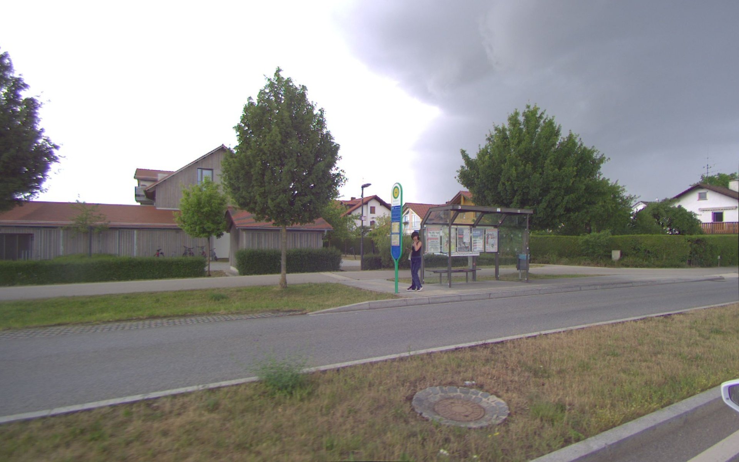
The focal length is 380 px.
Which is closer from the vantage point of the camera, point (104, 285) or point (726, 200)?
point (104, 285)

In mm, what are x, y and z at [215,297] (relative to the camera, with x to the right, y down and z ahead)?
(-4534, 1752, 10933)

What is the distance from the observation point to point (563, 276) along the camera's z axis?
1495 cm

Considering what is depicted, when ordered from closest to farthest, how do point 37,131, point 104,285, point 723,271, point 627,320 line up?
1. point 627,320
2. point 37,131
3. point 104,285
4. point 723,271

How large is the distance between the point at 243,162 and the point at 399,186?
15.3ft

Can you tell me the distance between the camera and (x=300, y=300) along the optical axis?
9949 millimetres

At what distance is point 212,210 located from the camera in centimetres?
2019

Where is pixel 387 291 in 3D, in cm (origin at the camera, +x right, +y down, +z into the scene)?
(41, 150, 1028)

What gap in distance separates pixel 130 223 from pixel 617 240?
115 feet

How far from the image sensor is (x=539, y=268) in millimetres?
19287

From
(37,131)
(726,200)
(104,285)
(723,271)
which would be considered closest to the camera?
(37,131)

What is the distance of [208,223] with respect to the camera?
63.1ft

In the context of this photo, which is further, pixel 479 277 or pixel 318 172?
pixel 479 277

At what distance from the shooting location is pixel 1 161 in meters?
8.29

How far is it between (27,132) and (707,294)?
695 inches

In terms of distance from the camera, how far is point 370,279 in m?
13.7

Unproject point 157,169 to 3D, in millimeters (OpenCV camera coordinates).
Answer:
(-24879, -7149, 43986)

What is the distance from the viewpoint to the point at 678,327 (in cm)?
630

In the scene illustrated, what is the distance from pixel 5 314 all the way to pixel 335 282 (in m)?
8.36

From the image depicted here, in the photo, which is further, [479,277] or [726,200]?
[726,200]

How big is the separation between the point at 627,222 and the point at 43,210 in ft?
146

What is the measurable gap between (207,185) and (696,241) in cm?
2991

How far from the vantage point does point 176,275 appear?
15.6 metres
